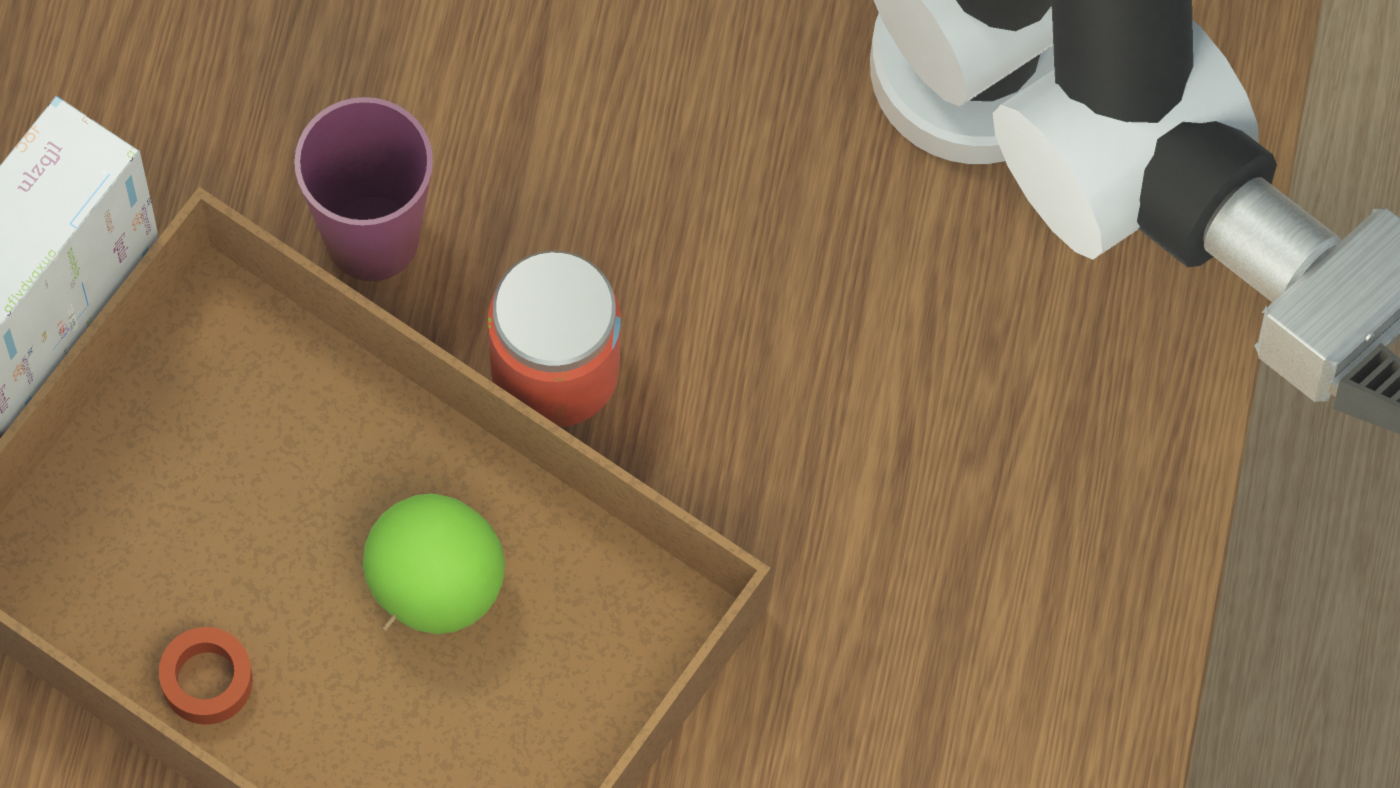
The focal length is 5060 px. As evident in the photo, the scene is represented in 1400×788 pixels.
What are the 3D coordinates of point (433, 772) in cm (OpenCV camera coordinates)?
(-14.4, 20.5, 273.9)

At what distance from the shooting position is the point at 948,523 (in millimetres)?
2795

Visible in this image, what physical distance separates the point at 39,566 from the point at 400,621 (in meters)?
0.21

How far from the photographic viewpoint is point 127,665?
108.48 inches

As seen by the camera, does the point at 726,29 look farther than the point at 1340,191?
No

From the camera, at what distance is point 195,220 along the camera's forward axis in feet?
9.13

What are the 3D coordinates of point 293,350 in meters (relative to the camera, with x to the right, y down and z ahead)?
(-0.226, -0.024, 2.818)

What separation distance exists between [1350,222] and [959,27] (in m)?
0.93

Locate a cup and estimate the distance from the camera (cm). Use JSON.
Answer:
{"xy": [366, 184], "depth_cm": 283.4}

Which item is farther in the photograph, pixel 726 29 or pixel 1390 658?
pixel 1390 658

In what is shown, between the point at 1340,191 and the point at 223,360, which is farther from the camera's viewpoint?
the point at 1340,191

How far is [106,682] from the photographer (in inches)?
108.35

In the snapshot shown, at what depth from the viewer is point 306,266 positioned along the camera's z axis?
9.048ft

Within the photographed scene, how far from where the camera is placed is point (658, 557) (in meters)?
2.78

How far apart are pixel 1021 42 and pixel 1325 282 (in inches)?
12.68

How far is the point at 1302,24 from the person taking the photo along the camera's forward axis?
2900 millimetres

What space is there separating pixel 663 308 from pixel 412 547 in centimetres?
22.8

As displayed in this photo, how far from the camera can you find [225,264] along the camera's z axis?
2.83 metres
